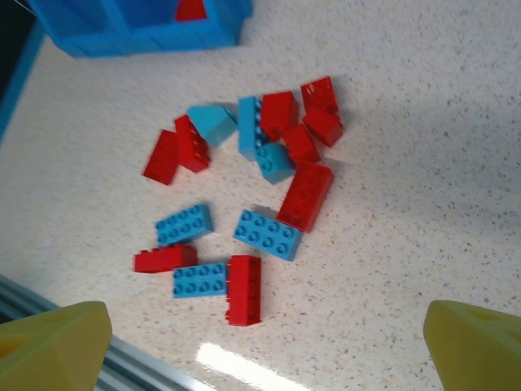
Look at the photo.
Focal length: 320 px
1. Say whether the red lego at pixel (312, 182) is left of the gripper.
no
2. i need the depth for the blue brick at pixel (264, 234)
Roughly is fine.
31 centimetres
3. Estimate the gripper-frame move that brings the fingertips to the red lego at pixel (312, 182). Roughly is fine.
5 centimetres right, 5 centimetres down, 21 centimetres forward
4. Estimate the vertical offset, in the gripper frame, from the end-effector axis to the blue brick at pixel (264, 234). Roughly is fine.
10 centimetres down
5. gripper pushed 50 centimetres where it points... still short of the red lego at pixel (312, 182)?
no
